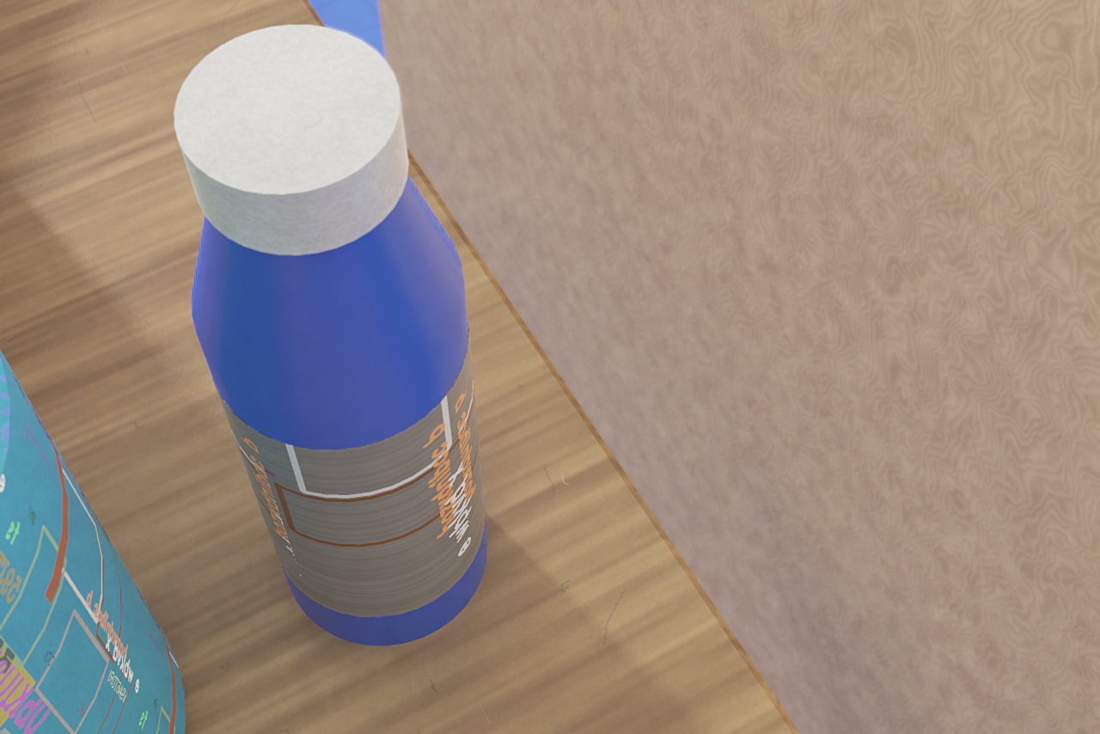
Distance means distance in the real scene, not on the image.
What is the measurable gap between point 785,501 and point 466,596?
617 millimetres

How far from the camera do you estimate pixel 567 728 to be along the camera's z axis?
29.3 centimetres

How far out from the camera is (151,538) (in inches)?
12.42

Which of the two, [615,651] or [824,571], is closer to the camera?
[615,651]

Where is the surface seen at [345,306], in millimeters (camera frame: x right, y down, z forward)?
(-29, -9, 211)

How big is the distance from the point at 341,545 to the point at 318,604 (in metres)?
0.04

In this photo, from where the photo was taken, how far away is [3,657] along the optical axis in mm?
203

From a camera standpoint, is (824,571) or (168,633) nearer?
(168,633)

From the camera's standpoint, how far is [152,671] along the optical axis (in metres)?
0.26

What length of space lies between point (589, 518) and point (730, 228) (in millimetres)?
502

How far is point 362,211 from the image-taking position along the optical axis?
19.9 cm

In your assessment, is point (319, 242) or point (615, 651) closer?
point (319, 242)

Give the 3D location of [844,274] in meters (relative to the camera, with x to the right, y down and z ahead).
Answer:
(0.140, -0.044, 0.707)

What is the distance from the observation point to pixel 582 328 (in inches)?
43.98

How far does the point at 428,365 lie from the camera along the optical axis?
227mm

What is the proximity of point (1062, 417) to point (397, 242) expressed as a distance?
0.45 m

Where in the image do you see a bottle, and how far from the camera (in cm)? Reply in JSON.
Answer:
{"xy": [335, 331], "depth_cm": 21.3}

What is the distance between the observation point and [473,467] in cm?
27.1
